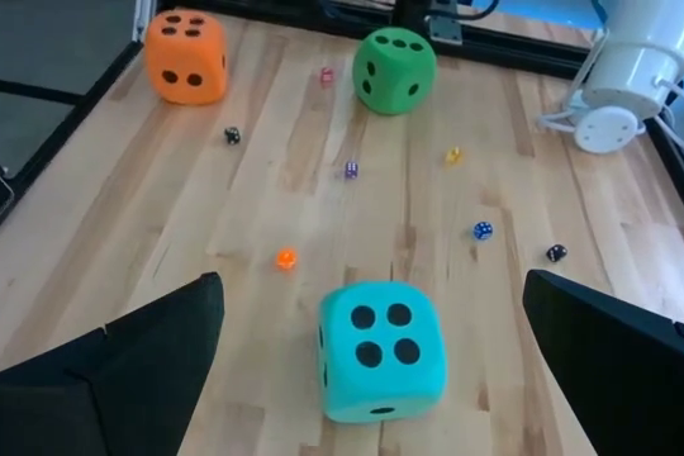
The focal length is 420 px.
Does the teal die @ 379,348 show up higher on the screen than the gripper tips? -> no
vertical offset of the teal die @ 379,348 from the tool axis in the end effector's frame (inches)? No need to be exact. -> 4 inches down
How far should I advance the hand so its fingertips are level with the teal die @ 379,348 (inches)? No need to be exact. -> roughly 5 inches
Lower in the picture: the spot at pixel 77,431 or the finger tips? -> the spot at pixel 77,431
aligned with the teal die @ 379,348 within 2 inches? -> no
